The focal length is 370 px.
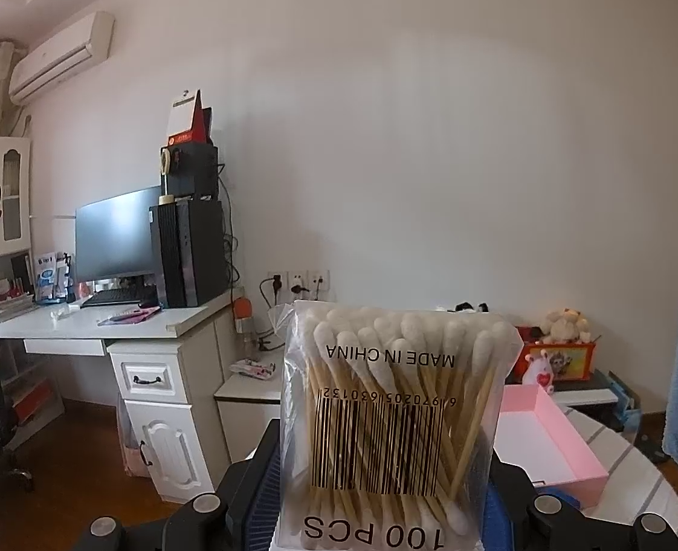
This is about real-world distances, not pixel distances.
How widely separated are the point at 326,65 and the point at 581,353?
188.3 cm

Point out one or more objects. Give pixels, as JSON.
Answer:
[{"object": "pink tray", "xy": [553, 450]}]

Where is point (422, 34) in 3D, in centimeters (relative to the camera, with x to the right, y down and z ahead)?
(39.0, -126.4, 165.3)

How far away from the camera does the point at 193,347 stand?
1514 mm

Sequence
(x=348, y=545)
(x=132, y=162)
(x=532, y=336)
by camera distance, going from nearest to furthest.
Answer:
(x=348, y=545), (x=532, y=336), (x=132, y=162)

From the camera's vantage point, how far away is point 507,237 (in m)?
1.706

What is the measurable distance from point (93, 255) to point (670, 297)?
3450 mm

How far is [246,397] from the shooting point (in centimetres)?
157.5

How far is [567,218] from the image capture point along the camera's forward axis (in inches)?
64.03

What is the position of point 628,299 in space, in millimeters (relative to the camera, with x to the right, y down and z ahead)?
(1515, 69, 1592)

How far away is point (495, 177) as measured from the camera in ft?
5.520

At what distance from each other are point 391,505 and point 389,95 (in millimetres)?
1924

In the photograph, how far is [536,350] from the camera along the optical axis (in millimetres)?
1486

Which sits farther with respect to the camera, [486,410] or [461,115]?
[461,115]

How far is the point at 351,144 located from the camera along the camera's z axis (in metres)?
1.805

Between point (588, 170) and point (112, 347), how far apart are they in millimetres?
2413

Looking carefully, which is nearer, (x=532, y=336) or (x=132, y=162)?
(x=532, y=336)

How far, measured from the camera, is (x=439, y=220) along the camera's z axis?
1.767m
